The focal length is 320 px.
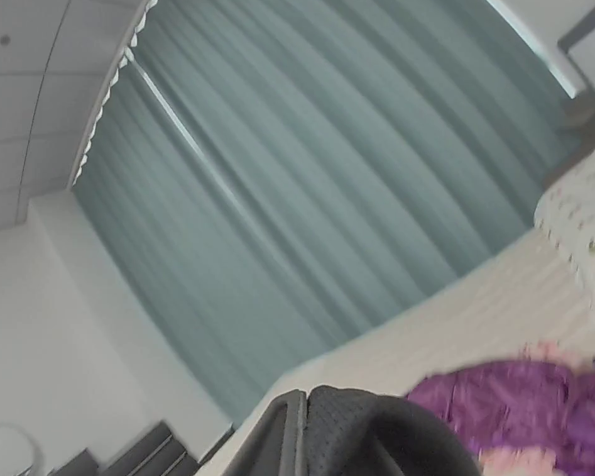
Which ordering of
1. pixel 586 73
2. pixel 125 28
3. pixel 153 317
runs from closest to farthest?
pixel 586 73, pixel 125 28, pixel 153 317

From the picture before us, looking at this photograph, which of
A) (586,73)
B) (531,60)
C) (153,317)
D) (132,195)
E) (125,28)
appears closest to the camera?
(586,73)

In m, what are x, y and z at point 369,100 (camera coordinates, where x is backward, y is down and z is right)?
(-1.458, -0.651, 0.341)

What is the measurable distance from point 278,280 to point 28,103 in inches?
86.78

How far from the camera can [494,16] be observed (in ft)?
3.591

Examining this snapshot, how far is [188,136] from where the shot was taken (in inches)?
79.02

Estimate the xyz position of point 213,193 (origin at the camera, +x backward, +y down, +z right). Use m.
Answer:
(-2.046, -0.284, -0.537)

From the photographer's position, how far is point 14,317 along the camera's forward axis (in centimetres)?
227.9

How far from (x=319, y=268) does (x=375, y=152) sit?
0.714 meters

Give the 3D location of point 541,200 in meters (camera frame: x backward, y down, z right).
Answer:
(-0.937, -0.123, 0.829)

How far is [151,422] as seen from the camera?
8.189 ft

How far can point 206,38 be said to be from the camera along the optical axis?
1.750 meters

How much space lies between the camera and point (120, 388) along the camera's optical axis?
101.15 inches

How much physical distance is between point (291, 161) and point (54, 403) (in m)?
2.710

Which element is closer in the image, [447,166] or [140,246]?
[447,166]

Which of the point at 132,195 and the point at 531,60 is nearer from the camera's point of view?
the point at 531,60

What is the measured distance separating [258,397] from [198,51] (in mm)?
2514

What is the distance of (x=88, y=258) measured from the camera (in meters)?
2.736

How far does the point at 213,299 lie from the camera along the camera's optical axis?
2.341 m

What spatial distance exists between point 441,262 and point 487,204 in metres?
0.362

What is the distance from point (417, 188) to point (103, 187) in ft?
8.594

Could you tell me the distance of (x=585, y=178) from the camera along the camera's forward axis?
750 mm

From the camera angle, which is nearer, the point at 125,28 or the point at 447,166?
the point at 447,166
